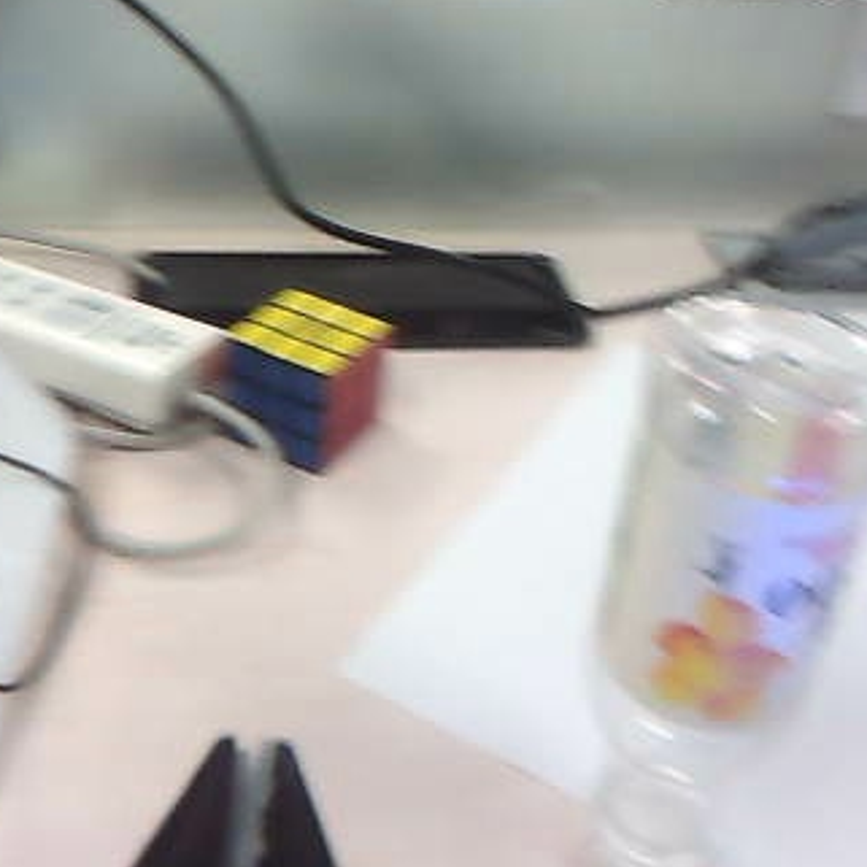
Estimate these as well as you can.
Operator: For a person facing the camera, which one is on their left, the power strip or the bottle at column 733, row 565?
Robot: The bottle
Operator: Would a leftward swipe starting at the puzzle cube at column 309, row 374, as seen by the camera, head toward the power strip?
Robot: Yes
Operator: If the puzzle cube at column 309, row 374 and the bottle at column 733, row 565 swapped places, would the puzzle cube at column 309, row 374 end up closer to the camera than it is now?
Robot: Yes
Operator: An arrow in the image starts at the bottle at column 733, row 565 and ends at the puzzle cube at column 309, row 374. Ignoring vertical movement, which way does it point, right or left?
Robot: Left
Operator: After a quarter turn clockwise of the image, which of the power strip or the bottle at column 733, row 565 lies closer to the left edge?
Robot: The bottle
Operator: If a radar at the camera scanned the scene, which of the bottle at column 733, row 565 or the power strip would give the shorter echo delay?
Robot: The bottle
